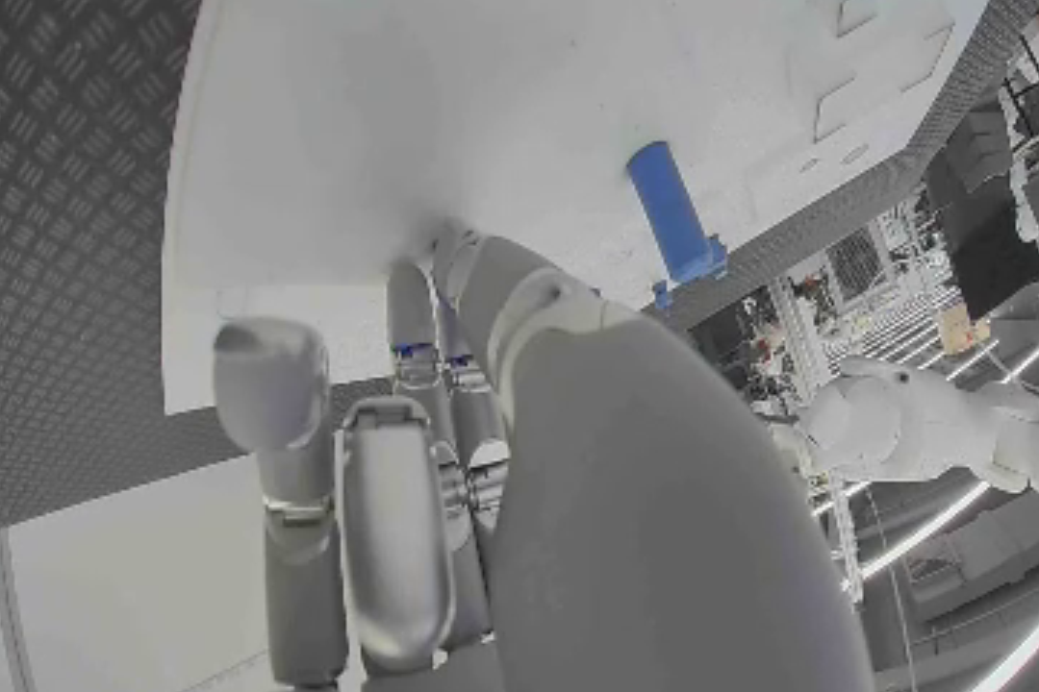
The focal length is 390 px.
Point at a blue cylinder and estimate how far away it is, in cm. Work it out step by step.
Pixel: (668, 206)
Opposite edges: (650, 144), (701, 276)
Apparent size = √((701 − 650)² + (276 − 144)²) = 142 px
Actual size ≈ 4.0 cm
Distance from the camera = focal length × actual size / apparent size = 390 × 4.0 / 142 = 11.0 cm
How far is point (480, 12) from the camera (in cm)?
6.0
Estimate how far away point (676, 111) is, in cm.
11.2
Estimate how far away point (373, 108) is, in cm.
6.7
